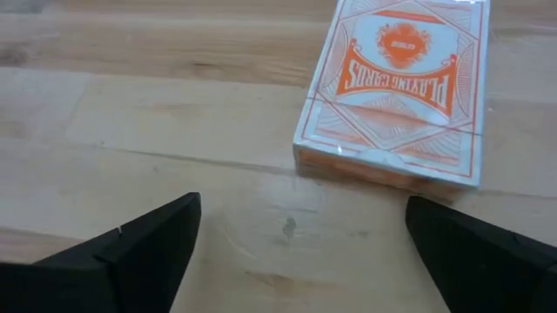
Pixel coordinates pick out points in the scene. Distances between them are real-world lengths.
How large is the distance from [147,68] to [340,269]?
5.48 inches

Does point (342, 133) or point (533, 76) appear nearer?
point (342, 133)

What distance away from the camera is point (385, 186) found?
0.11 m

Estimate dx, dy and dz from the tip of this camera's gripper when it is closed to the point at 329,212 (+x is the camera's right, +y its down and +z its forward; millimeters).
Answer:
(10, 3, 3)

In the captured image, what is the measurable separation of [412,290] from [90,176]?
14.4 cm

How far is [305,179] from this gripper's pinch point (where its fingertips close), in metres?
0.01

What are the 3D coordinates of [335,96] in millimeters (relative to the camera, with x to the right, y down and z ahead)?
(22, -24, 111)

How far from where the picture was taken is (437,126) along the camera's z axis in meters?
0.10

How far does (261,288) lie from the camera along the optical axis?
0.10 m

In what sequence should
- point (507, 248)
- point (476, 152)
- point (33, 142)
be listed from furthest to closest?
point (33, 142) > point (476, 152) > point (507, 248)

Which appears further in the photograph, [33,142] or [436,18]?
[33,142]

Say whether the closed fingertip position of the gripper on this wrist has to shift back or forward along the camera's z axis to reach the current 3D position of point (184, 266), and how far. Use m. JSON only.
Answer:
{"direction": "back", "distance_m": 0.017}

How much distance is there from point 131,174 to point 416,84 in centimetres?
12.8

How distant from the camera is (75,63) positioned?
0.16m

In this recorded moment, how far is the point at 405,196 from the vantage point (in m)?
0.11

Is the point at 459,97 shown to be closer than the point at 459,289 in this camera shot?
No

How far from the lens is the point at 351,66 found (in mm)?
116

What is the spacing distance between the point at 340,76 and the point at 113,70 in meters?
0.12

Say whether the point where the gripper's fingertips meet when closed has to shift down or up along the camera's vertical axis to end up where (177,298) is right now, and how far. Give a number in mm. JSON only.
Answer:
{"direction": "down", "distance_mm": 35}

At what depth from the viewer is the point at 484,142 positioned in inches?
4.56

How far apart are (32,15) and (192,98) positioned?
0.14 m

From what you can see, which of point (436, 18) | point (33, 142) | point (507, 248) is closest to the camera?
point (507, 248)

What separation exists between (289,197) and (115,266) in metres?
0.07

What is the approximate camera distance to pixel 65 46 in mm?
167

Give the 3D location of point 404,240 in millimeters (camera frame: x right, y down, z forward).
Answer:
(47, 31, 105)

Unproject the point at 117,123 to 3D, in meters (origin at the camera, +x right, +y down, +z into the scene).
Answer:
(-0.081, -0.017, 0.141)

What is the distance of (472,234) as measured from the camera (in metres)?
0.07
